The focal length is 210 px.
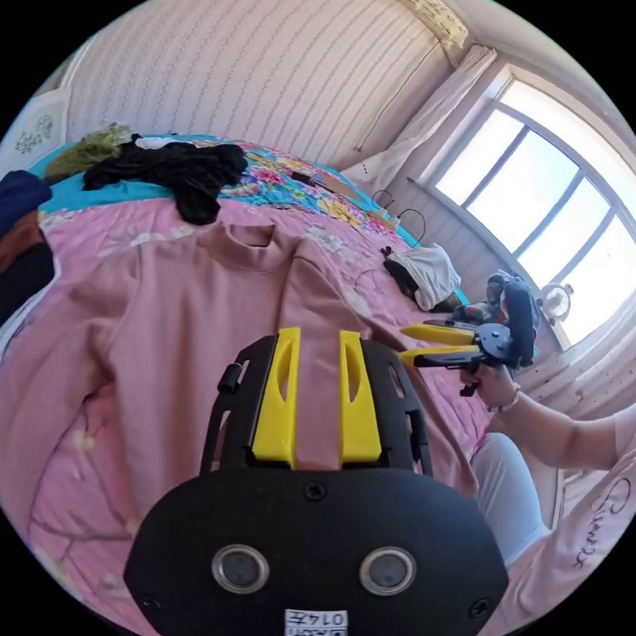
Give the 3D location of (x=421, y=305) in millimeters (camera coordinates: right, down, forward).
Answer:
(326, -42, 609)

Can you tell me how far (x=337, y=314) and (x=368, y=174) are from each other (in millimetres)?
1877

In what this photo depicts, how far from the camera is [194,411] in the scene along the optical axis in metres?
0.181

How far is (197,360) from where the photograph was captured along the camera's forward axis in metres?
0.221

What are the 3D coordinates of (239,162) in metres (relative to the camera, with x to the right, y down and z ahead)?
(-0.280, -0.551, 0.589)

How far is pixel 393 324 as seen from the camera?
1.578ft

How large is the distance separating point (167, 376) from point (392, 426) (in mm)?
235

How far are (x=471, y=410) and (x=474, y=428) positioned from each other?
49mm

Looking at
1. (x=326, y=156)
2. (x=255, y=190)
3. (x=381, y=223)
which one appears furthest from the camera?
(x=326, y=156)

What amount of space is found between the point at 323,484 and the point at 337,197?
1.185m

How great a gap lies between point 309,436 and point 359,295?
1.154ft

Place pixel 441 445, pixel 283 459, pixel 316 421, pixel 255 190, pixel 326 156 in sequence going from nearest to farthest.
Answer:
pixel 283 459, pixel 316 421, pixel 441 445, pixel 255 190, pixel 326 156

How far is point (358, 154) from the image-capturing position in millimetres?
1578

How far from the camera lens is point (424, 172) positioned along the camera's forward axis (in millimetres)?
1535

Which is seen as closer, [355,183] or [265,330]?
[265,330]

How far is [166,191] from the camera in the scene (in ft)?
1.349

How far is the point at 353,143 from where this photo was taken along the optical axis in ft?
4.804

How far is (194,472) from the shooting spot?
14.1 centimetres

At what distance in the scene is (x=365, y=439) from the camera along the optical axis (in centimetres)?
6.2

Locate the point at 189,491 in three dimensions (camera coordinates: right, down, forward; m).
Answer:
(-0.038, 0.049, 0.040)

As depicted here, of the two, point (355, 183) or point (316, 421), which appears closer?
point (316, 421)

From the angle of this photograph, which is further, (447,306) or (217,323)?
(447,306)

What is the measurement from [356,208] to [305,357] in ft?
3.389
